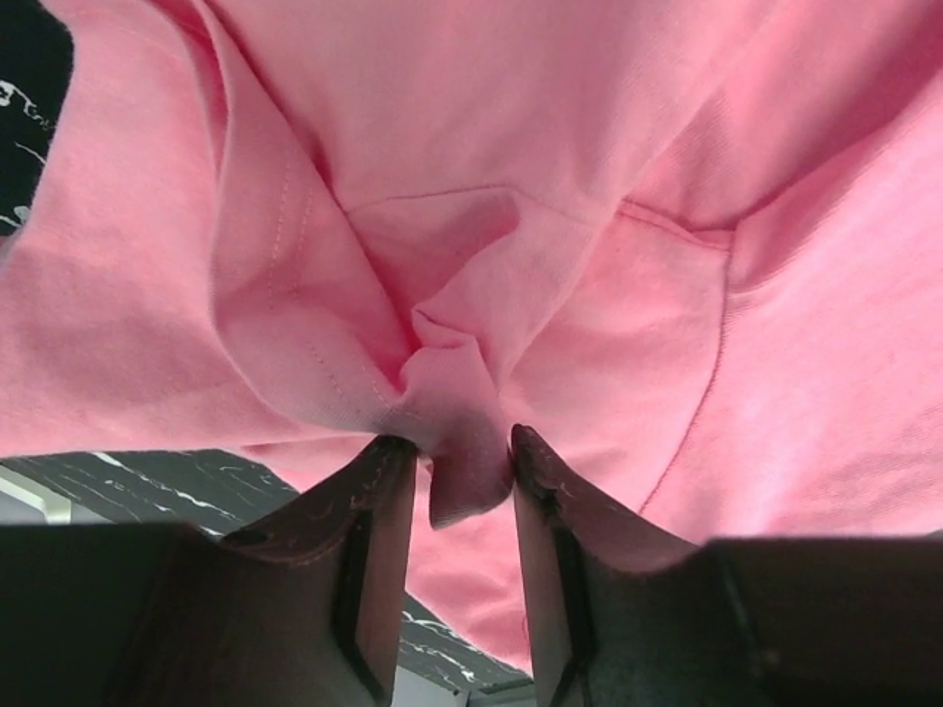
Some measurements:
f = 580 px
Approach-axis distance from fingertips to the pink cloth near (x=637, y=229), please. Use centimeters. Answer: 2.2 cm
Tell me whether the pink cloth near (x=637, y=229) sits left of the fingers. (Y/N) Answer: N
